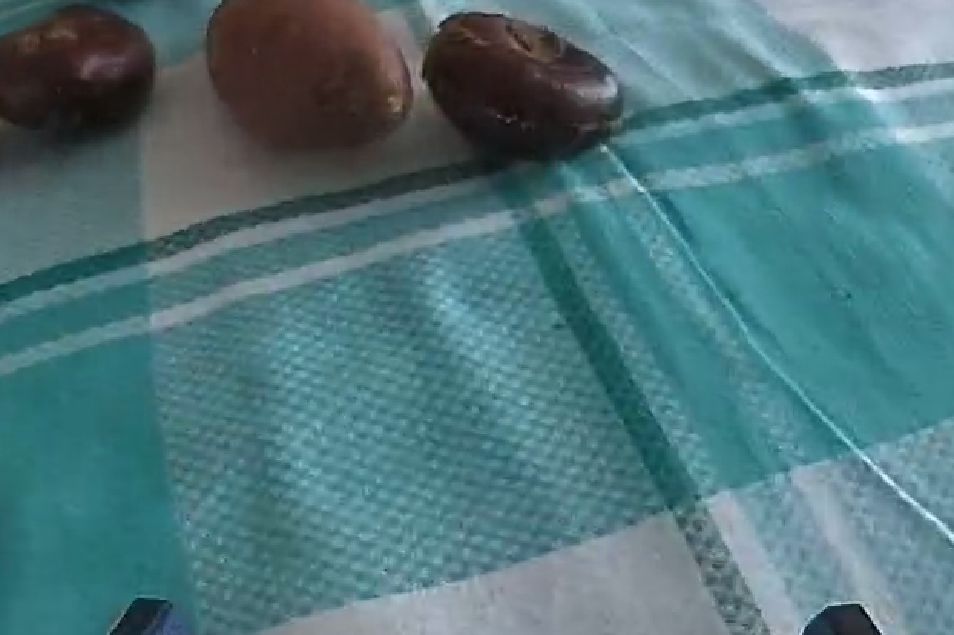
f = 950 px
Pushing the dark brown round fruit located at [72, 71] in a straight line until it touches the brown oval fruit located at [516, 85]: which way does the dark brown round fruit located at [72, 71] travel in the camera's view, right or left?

Right.

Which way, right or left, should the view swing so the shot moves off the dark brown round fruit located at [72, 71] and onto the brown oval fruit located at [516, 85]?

Right.

